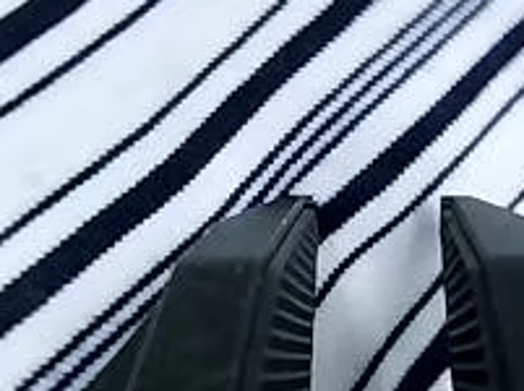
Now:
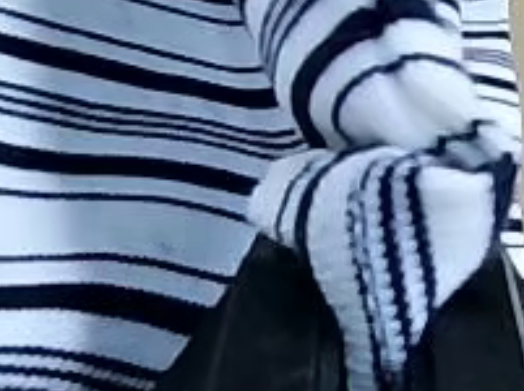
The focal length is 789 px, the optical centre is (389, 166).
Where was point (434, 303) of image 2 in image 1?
moved
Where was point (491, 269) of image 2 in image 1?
on the gripper
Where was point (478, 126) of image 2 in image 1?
moved
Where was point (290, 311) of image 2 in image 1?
on the gripper
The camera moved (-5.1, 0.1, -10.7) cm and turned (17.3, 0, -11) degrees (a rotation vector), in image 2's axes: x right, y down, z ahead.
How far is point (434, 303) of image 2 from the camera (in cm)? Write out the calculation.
Match in image 1: it moved, so can't triangulate
Estimated depth: about 6.6 cm
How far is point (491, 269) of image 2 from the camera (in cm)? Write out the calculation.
Match in image 1: it moves with the camera, so can't triangulate
Estimated depth: about 7.1 cm
